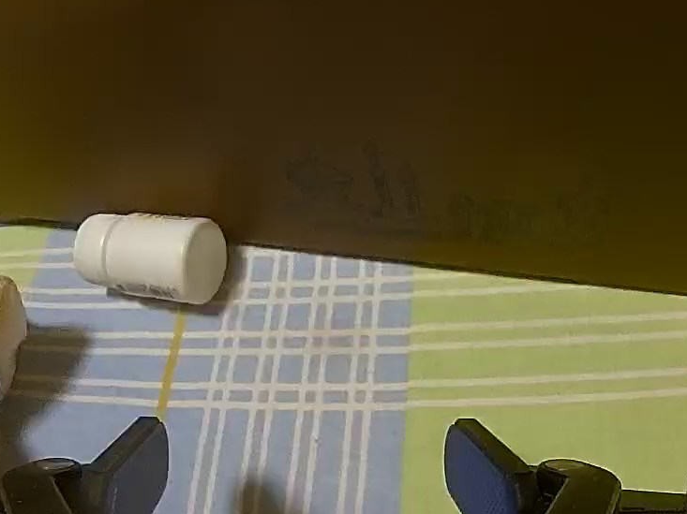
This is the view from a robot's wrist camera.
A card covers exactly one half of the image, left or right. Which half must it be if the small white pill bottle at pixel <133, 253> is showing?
right
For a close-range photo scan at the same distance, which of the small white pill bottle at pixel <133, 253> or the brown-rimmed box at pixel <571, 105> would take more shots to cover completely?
the brown-rimmed box
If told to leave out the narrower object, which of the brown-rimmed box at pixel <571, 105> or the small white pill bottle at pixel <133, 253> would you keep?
the brown-rimmed box
